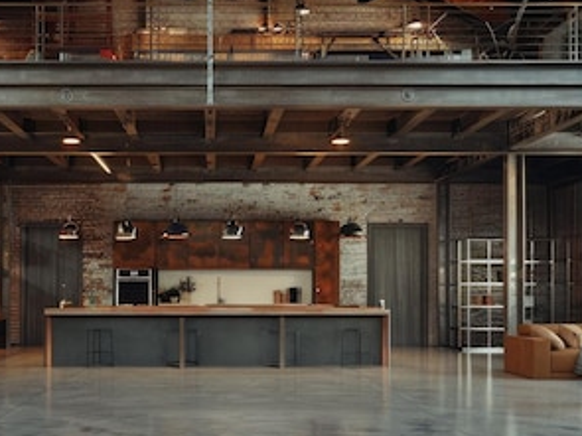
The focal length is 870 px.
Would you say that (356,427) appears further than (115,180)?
No

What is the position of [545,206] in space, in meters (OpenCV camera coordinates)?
(5.20, -0.23, 18.46)

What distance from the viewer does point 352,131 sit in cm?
1329

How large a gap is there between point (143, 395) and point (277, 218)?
320 inches

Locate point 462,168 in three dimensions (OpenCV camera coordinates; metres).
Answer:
(3.12, -0.89, 16.34)

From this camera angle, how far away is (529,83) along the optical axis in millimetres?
9500

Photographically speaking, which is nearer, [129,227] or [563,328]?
[563,328]

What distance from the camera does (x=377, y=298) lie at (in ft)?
58.5

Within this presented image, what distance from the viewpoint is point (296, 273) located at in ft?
56.9

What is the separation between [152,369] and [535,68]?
680cm

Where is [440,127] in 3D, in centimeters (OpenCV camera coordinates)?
(220, -134, 1322)

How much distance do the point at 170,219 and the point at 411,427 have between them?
33.2 ft

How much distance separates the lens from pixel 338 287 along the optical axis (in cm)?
1737

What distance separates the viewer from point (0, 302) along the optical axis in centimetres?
1697

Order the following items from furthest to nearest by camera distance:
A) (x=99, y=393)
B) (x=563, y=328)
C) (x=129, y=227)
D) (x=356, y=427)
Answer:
(x=129, y=227)
(x=563, y=328)
(x=99, y=393)
(x=356, y=427)

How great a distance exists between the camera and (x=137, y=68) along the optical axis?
30.1 ft

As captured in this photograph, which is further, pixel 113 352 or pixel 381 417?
pixel 113 352

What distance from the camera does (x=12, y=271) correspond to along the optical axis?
17249mm

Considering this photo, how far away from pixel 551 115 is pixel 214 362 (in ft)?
19.9

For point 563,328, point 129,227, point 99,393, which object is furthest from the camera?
point 129,227

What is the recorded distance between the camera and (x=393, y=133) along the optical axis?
1290cm

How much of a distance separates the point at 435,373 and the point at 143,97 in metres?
5.98

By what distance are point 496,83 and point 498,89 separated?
0.07 m
